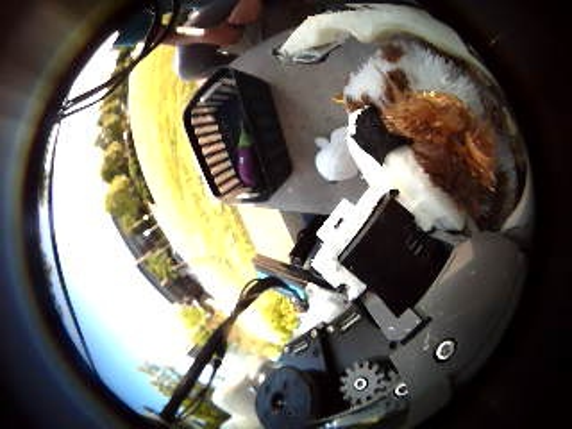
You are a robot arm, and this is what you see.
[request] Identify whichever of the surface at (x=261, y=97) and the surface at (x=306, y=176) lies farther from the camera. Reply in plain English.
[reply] Seen from the camera, of the surface at (x=261, y=97) and the surface at (x=306, y=176) the further one is the surface at (x=306, y=176).
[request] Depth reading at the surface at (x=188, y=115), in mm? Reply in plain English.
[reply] The surface at (x=188, y=115) lies at roughly 333 millimetres from the camera.
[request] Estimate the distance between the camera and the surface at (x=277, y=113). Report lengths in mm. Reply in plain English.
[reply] The surface at (x=277, y=113) is at a depth of 331 millimetres.
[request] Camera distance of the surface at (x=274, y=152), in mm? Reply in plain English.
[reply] Relative to the camera, the surface at (x=274, y=152) sits at a depth of 327 millimetres.
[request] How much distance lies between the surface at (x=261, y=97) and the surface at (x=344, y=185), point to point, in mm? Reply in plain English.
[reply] The estimated distance from the surface at (x=344, y=185) to the surface at (x=261, y=97) is 318 millimetres.
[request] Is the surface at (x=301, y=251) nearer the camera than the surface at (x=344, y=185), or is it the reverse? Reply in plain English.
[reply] Looking at the surface at (x=301, y=251) and the surface at (x=344, y=185), what sits nearer the lens is the surface at (x=344, y=185).
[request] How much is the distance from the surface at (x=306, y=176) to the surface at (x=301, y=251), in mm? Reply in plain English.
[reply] The direct distance between the surface at (x=306, y=176) and the surface at (x=301, y=251) works out to 237 millimetres.
